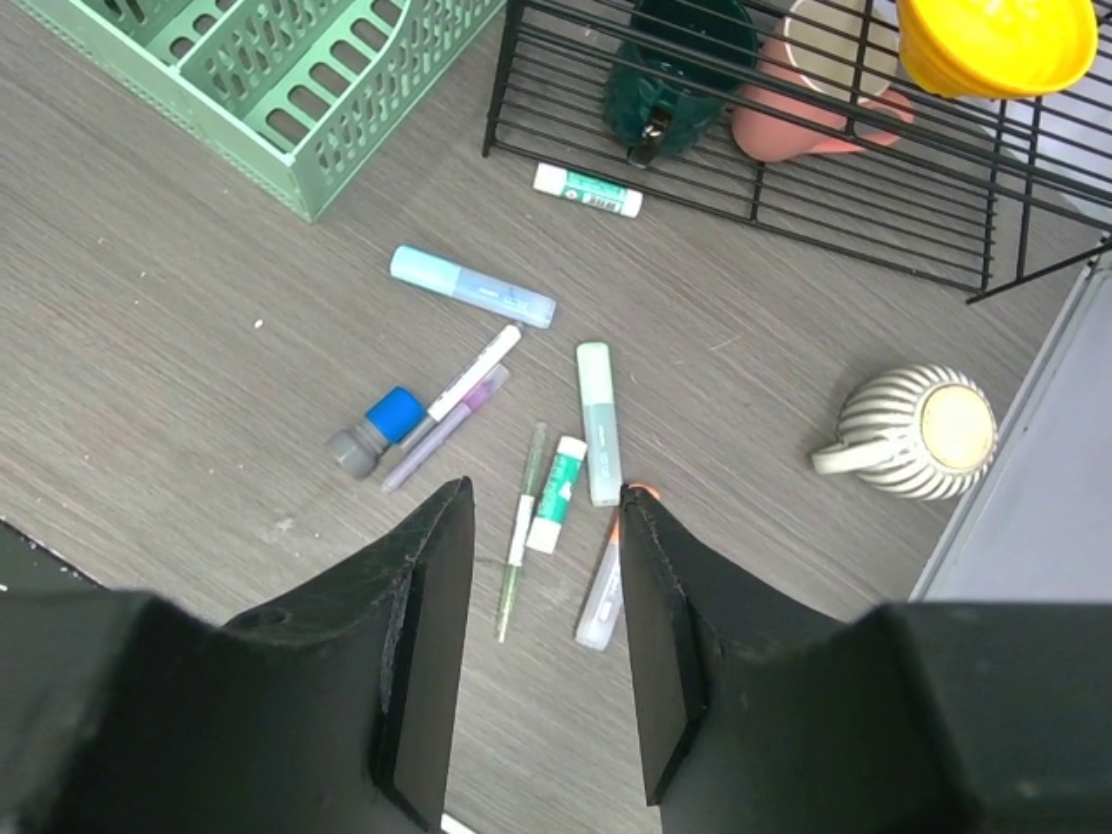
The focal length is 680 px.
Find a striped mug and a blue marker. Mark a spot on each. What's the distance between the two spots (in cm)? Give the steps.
Striped mug: pixel (916, 426), depth ≈ 46.5 cm
Blue marker: pixel (414, 268), depth ≈ 46.9 cm
Difference across the image ≈ 36.3 cm
Depth difference = 46.9 − 46.5 = 0.4 cm
Straight-line distance = √(difference across the image² + depth difference²) = √(36.3² + 0.4²) = 36.3 cm
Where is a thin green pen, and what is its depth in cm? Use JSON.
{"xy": [530, 482], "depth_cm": 47.9}
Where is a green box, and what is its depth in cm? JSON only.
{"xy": [296, 87], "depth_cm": 48.4}
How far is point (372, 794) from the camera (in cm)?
7.4
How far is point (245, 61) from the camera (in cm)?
43.8
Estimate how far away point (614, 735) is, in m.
0.475
